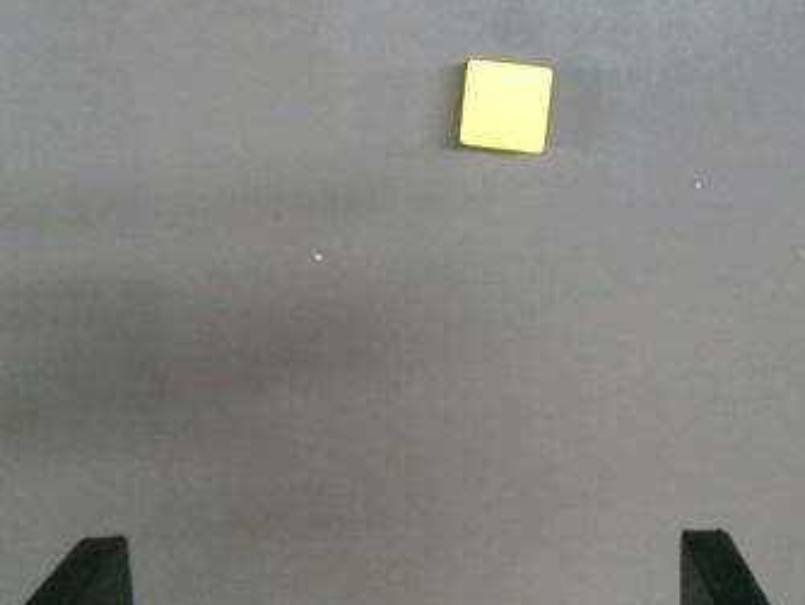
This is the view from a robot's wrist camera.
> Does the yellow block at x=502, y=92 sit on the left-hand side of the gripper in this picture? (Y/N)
N
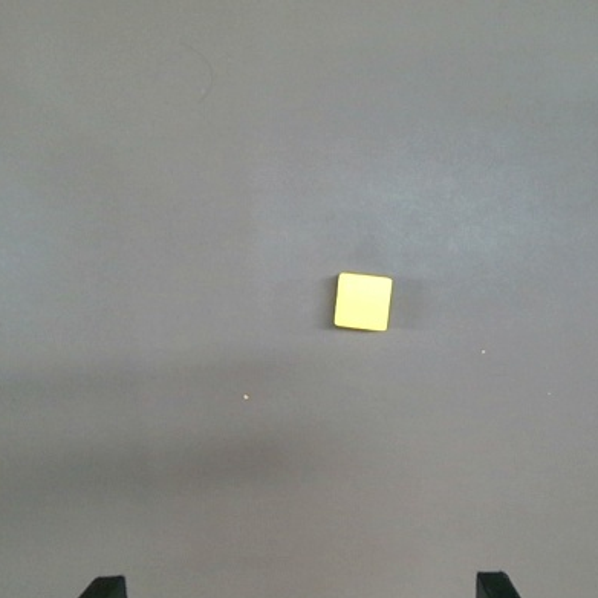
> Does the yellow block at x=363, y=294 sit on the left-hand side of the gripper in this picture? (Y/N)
N
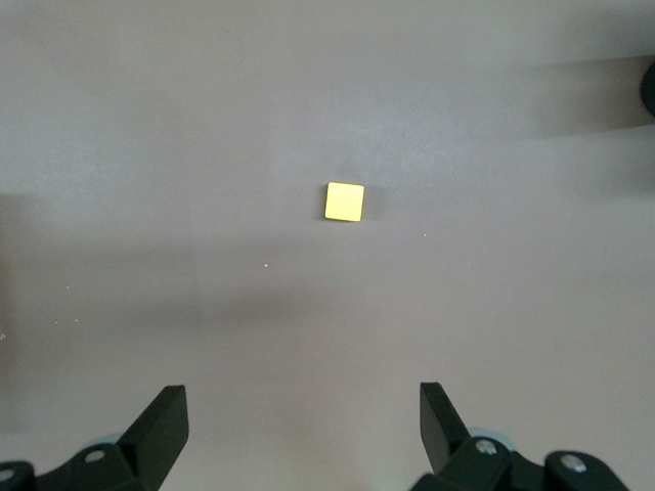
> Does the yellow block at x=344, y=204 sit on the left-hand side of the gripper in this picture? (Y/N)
N
